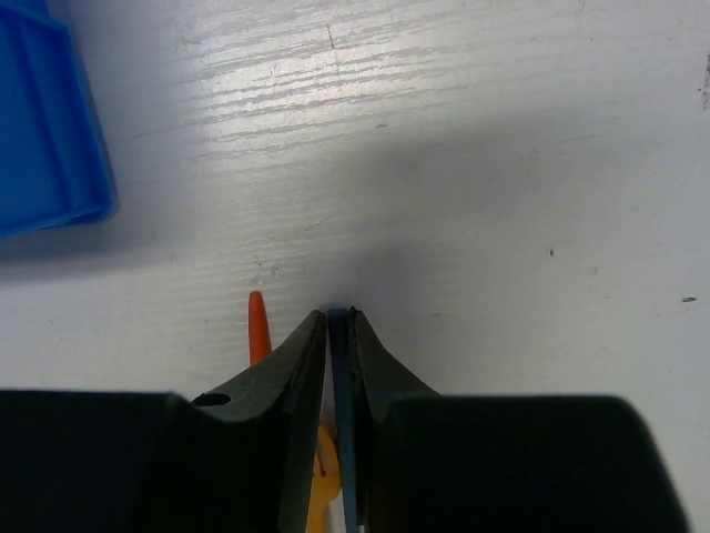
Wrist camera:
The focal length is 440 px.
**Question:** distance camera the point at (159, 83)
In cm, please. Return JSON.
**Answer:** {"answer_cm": 12.8}

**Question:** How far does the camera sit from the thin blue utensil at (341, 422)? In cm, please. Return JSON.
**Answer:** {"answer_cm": 15.5}

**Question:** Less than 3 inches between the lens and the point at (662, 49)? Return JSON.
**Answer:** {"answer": false}

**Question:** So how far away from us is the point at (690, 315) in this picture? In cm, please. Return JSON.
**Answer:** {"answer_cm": 14.8}

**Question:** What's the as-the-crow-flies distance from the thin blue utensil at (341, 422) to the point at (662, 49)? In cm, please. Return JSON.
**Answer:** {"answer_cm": 15.4}

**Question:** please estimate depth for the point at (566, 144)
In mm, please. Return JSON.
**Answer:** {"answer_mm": 132}

